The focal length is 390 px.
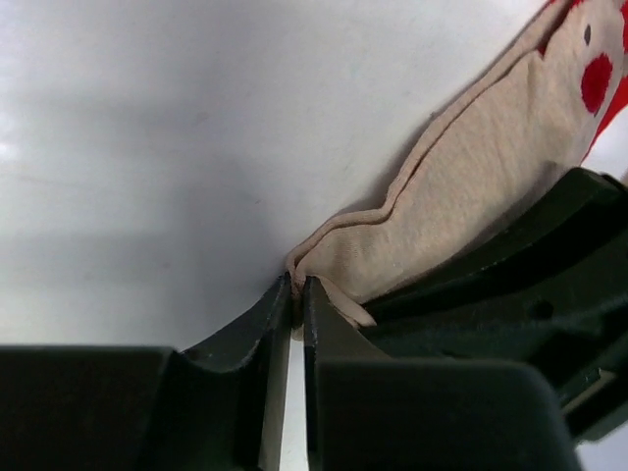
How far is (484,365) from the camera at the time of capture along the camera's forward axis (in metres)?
0.033

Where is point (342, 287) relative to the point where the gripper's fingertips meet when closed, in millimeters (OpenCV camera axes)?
(18, 3, 10)

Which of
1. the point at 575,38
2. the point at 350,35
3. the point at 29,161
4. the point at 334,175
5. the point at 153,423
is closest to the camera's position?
the point at 153,423

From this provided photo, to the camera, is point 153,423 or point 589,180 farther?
point 589,180

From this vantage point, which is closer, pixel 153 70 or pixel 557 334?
pixel 153 70

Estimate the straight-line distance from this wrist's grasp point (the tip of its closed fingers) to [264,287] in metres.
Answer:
0.013

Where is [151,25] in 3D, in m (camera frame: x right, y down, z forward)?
(-0.040, -0.052, 0.093)

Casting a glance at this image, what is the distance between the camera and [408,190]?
157mm

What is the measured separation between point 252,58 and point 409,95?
0.062m

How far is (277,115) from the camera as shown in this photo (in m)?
0.120

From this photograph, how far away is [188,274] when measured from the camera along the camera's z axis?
0.132 m

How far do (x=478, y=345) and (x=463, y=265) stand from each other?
35 mm

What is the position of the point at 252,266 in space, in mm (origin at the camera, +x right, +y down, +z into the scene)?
(-22, 11, 144)

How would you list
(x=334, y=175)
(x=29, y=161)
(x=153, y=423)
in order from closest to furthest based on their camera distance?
1. (x=153, y=423)
2. (x=29, y=161)
3. (x=334, y=175)

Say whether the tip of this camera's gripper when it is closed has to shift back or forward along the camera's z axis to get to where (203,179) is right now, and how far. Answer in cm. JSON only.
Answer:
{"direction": "back", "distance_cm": 3.1}

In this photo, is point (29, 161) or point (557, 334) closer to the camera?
point (29, 161)

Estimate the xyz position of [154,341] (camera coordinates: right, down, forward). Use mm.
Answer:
(-57, 38, 139)

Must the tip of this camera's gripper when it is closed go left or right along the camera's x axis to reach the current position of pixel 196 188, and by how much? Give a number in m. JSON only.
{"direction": "left", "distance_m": 0.030}

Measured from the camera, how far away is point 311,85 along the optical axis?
121 mm

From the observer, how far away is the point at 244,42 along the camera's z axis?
4.16 inches

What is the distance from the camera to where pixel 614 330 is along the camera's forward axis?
12.7 centimetres

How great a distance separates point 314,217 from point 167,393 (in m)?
0.111

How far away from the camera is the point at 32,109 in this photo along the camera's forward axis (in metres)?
0.090

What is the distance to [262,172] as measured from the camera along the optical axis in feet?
0.418

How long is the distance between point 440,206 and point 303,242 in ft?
0.203

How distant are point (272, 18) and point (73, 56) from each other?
51mm
